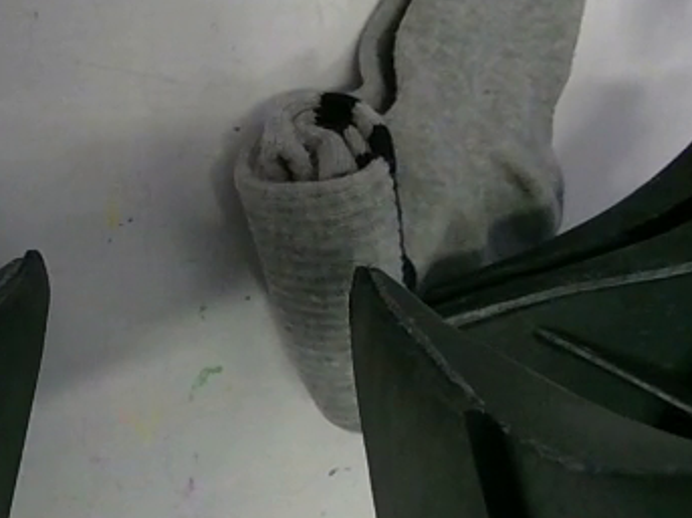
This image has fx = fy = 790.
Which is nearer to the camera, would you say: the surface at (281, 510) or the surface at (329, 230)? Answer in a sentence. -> The surface at (329, 230) is nearer.
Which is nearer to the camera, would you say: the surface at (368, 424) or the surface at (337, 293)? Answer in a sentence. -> The surface at (368, 424) is nearer.
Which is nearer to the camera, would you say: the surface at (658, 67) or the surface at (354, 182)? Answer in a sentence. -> The surface at (354, 182) is nearer.
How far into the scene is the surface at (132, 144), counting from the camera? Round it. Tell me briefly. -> Maybe 6 in.
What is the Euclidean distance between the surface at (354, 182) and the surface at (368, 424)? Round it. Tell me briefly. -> Estimated: 2 in.
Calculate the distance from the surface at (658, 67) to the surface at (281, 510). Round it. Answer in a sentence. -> It comes to 8 in.
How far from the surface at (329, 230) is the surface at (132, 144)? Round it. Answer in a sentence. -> It comes to 2 in.
